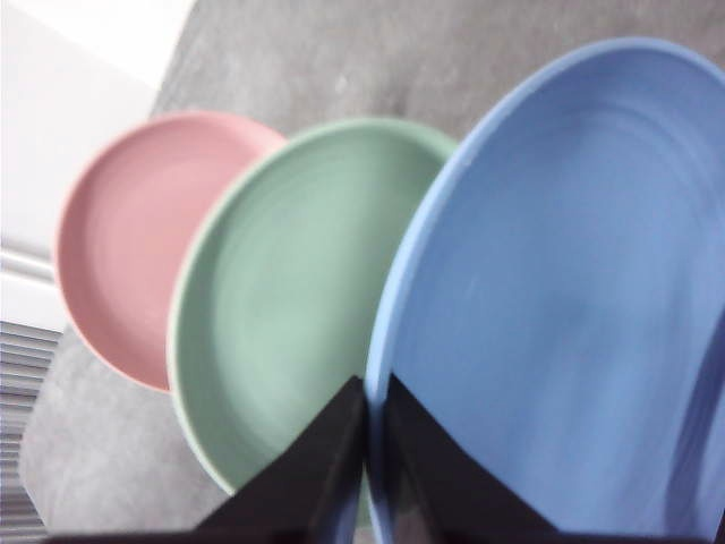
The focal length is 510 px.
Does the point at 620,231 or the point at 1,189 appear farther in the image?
the point at 1,189

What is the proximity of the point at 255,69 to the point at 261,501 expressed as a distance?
0.633 meters

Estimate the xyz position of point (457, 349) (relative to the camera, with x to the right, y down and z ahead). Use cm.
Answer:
(2.3, 2.1, 13.8)

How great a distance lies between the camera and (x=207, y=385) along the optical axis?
8.59 inches

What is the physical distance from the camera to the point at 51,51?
1.274m

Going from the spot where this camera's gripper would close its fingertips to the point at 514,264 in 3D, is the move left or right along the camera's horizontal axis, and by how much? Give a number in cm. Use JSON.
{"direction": "right", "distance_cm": 4.0}

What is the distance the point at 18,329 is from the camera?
1349 mm

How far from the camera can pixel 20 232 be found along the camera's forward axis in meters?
1.298

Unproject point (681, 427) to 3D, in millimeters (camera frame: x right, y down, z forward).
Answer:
(109, 55, 180)

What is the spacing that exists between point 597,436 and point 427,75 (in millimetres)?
341

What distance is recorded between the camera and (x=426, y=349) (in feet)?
0.424

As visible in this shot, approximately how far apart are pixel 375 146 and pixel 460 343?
0.130 metres

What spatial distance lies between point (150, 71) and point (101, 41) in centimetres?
13.4

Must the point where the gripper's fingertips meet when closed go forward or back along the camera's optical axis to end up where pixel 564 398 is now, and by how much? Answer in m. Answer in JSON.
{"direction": "forward", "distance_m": 0.041}

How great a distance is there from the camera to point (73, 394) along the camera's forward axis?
27.40 inches

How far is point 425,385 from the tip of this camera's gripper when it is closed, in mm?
14

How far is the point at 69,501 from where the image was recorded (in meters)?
0.619

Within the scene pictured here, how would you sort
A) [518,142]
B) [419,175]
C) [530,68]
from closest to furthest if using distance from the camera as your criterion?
[518,142] → [419,175] → [530,68]

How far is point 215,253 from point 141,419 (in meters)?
0.436

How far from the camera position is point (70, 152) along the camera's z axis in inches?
52.83

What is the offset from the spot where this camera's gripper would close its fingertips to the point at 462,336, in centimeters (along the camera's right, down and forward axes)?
(2.4, -1.2, 1.6)

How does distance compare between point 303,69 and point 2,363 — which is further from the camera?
point 2,363

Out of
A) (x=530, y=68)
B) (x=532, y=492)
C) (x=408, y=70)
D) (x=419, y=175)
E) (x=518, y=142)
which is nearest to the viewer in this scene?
(x=518, y=142)

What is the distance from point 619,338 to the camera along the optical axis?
172 millimetres

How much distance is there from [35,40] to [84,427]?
1072 millimetres

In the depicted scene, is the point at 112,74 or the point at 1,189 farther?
the point at 112,74

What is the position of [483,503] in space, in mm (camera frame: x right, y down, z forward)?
(16, 33, 72)
